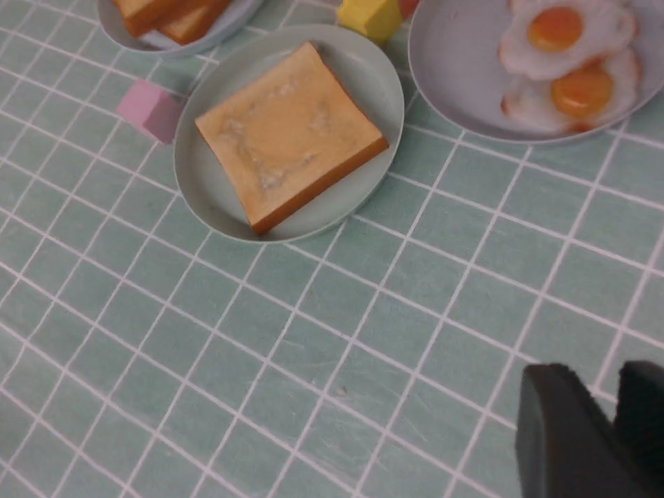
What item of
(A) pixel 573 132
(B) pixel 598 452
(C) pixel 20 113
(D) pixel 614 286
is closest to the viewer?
(B) pixel 598 452

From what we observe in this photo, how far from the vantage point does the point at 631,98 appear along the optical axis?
16.36 inches

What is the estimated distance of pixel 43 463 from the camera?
0.470 metres

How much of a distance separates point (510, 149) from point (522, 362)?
0.152 metres

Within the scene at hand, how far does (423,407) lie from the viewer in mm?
392

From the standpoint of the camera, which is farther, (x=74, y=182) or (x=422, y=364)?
(x=74, y=182)

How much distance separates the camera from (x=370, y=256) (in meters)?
0.445

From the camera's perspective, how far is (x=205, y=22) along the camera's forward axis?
21.89 inches

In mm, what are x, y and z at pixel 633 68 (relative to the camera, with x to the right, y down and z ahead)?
(203, -121, 424)

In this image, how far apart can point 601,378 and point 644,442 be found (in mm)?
293

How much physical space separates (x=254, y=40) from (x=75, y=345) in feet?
0.945

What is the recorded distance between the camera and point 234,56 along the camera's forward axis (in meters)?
0.533

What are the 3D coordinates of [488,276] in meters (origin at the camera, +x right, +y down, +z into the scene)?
(0.103, 0.018, 0.411)

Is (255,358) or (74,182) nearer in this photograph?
(255,358)

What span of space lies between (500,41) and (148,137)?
1.006 ft

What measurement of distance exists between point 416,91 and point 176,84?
0.733 feet

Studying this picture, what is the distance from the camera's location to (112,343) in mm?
489

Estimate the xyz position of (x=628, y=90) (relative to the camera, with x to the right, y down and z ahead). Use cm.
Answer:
(19.7, -10.5, 41.9)

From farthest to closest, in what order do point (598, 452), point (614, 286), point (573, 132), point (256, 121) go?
point (256, 121)
point (573, 132)
point (614, 286)
point (598, 452)

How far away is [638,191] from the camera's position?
1.312 ft

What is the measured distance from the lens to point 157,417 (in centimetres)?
45.3

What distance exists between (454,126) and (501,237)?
97 millimetres

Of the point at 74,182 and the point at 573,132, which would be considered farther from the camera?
the point at 74,182
